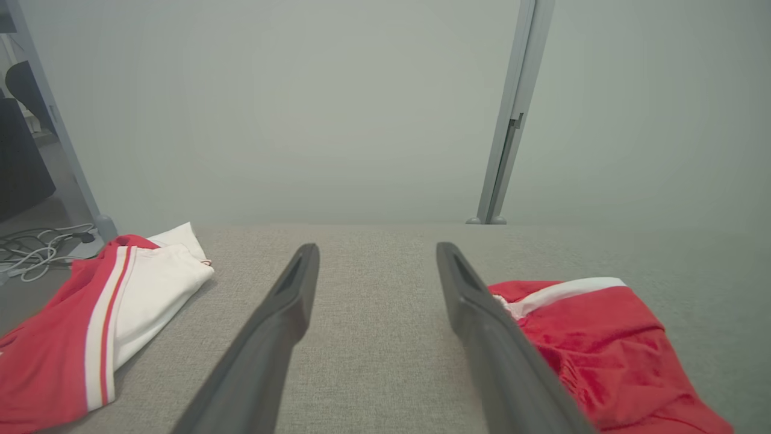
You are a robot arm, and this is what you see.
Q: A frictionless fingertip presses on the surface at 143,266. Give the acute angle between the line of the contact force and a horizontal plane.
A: 71 degrees.
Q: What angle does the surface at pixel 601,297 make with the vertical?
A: 76 degrees.
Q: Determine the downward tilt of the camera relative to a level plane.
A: 25 degrees.
